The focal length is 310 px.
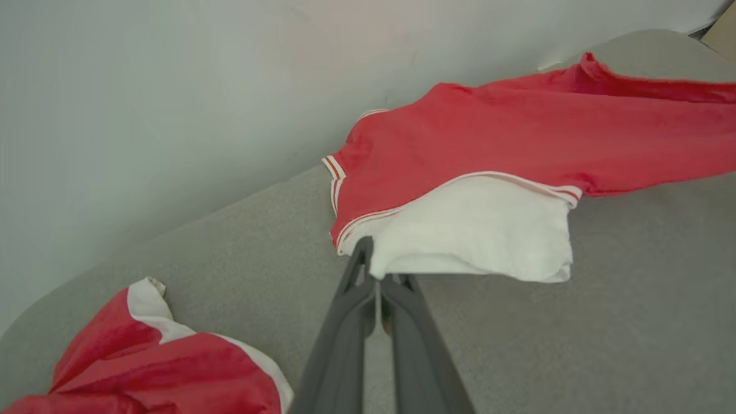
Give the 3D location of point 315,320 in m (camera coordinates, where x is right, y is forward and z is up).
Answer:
(-0.046, 0.262, -0.100)

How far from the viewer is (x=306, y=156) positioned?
20.05 inches

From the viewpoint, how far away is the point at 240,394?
0.674ft

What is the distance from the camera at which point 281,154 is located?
0.483 metres

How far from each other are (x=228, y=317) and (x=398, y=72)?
1.299ft

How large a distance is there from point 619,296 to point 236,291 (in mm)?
348

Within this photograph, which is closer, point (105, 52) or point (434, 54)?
point (105, 52)

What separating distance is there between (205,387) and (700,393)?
38.1 cm

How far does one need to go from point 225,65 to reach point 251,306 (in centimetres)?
27.0

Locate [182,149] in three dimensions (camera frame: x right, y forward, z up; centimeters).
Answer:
(-24.5, 40.3, 7.7)

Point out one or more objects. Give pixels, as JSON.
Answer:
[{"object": "white sleeve", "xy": [476, 231]}]

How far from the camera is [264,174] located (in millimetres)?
497

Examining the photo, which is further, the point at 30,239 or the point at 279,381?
the point at 30,239

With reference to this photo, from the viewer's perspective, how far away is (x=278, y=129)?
0.445 m

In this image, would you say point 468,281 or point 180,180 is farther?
point 180,180

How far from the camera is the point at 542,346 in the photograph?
0.238m

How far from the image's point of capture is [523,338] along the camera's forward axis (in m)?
0.242

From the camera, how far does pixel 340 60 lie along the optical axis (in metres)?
0.408
